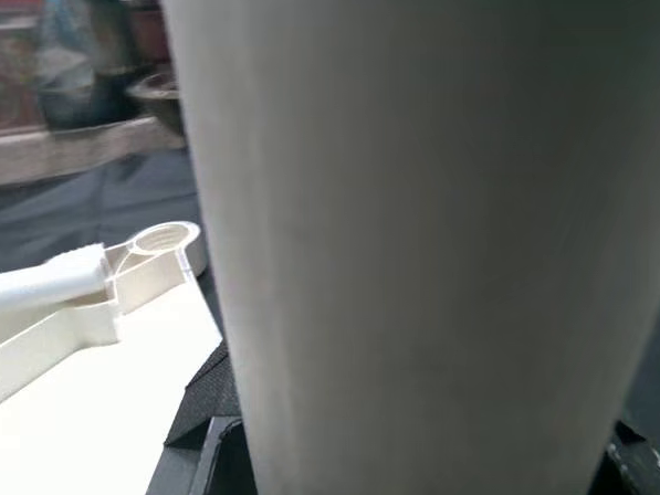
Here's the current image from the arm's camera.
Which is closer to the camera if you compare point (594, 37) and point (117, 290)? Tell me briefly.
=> Point (594, 37), it seems.
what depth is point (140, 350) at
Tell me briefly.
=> Point (140, 350) sits about 26.6 centimeters away.
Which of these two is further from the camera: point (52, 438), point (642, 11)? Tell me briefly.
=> Point (52, 438), I'd say.
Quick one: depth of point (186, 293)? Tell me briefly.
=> It's roughly 30.9 centimeters from the lens.
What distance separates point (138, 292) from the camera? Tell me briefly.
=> 30.2 centimeters.
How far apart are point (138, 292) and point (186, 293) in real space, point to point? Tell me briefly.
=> approx 3.0 centimeters
